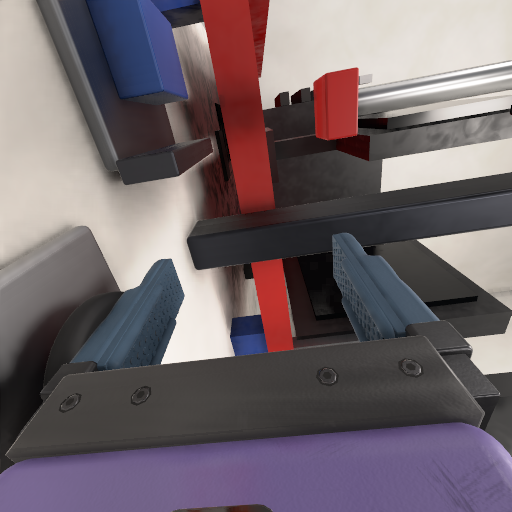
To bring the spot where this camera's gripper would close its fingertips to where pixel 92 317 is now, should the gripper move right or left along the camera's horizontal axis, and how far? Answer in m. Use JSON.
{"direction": "left", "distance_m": 0.063}

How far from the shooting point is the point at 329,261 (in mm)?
759

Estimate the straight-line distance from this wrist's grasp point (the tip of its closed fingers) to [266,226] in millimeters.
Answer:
173

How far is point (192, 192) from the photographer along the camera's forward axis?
391mm

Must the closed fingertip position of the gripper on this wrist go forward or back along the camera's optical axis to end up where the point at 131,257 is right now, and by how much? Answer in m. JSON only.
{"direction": "forward", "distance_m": 0.047}

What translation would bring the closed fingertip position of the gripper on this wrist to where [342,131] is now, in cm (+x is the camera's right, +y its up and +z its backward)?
(7.3, 11.0, -6.2)

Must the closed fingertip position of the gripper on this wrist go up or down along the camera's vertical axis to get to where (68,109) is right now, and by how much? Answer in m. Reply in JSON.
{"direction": "up", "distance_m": 0.094}

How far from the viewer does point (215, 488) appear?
42 millimetres

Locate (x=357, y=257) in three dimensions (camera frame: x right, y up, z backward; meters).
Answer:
(0.046, -0.001, -0.116)

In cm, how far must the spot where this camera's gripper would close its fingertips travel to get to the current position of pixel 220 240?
18.0

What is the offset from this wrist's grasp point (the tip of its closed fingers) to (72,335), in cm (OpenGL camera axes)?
(-6.6, -2.2, 5.9)

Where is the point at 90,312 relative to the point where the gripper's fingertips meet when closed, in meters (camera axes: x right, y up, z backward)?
(-0.064, -0.016, 0.051)

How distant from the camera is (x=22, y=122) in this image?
12.3 centimetres

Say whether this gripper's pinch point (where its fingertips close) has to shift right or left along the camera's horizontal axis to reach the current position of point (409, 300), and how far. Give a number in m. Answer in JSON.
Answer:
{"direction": "right", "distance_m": 0.053}

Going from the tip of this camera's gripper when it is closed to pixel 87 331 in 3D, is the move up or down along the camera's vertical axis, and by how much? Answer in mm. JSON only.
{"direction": "down", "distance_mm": 22}

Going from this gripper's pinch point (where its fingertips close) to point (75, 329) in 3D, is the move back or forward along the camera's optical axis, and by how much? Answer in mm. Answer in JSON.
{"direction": "back", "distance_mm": 58}

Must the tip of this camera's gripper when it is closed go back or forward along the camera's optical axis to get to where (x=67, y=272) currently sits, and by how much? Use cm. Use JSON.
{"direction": "back", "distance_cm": 2.9}

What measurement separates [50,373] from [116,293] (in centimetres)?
4.0
